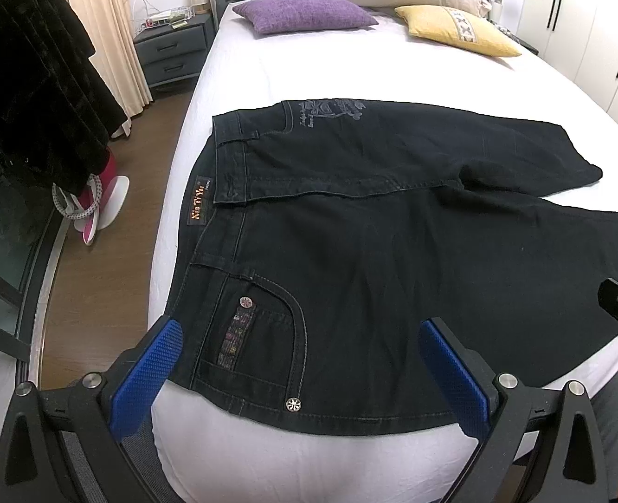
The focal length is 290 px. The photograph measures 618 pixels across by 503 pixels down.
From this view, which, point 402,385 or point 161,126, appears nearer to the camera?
point 402,385

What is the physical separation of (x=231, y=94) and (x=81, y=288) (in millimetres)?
1141

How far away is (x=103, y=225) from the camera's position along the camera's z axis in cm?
115.9

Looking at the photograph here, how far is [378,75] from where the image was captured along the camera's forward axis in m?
0.579

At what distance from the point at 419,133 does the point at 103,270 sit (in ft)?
4.365

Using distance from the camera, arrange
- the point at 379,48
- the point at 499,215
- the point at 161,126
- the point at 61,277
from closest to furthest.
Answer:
the point at 499,215 < the point at 379,48 < the point at 61,277 < the point at 161,126

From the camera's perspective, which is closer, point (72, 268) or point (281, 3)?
point (281, 3)

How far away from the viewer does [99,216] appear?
115.9 cm

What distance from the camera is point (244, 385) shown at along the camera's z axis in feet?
0.736

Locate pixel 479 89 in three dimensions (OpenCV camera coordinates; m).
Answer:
(0.469, -0.434, 0.581)

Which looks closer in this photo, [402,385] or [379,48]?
[402,385]

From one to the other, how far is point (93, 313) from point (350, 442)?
4.025ft

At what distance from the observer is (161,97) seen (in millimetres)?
1795

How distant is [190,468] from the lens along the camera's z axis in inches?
7.50

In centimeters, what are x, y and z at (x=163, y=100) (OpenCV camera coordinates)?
(-114.0, -117.1, 178.9)

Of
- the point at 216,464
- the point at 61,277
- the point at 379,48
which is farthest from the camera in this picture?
the point at 61,277

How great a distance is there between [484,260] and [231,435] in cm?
31.0

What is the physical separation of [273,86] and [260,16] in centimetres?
53.8

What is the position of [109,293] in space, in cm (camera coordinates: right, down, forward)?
(-86.4, 19.1, 101.0)

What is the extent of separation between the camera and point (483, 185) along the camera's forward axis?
1.017ft

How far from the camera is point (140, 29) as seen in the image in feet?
4.308

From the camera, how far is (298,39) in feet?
2.451
